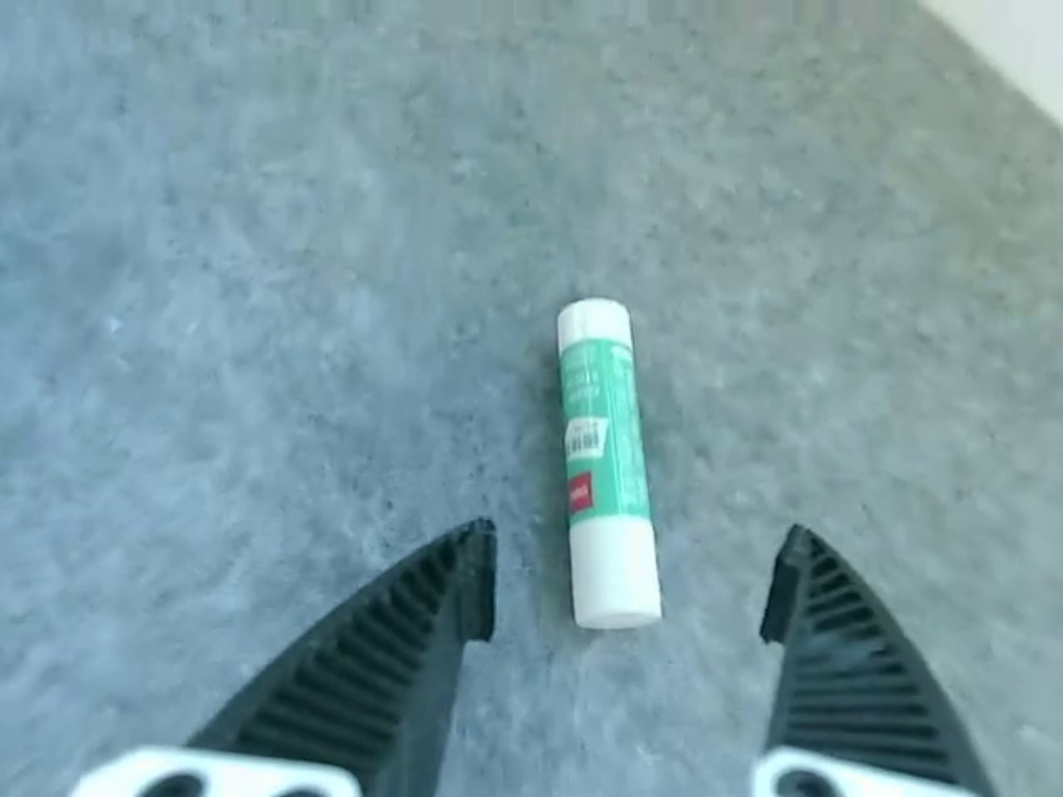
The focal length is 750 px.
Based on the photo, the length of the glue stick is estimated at 8.6 cm.
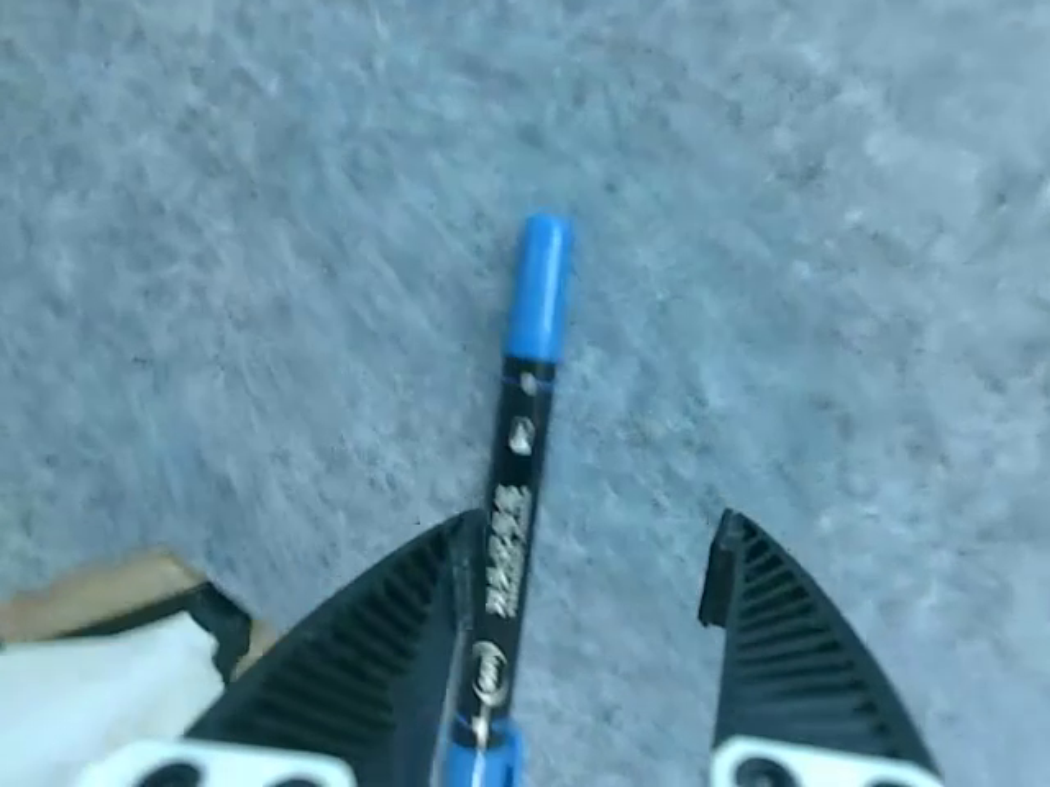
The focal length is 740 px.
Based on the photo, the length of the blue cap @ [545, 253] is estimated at 2.7 cm.
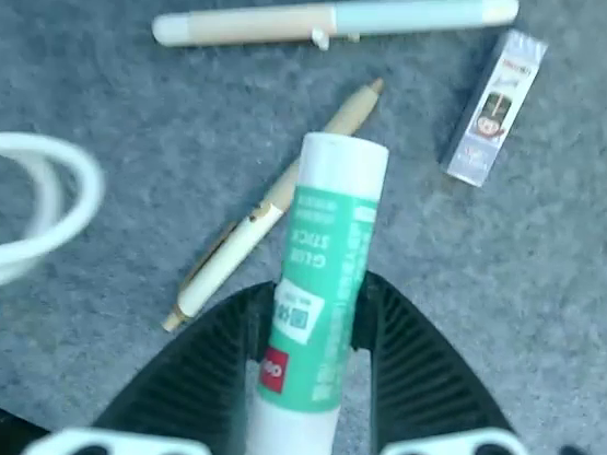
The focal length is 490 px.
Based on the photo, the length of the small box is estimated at 6.1 cm.
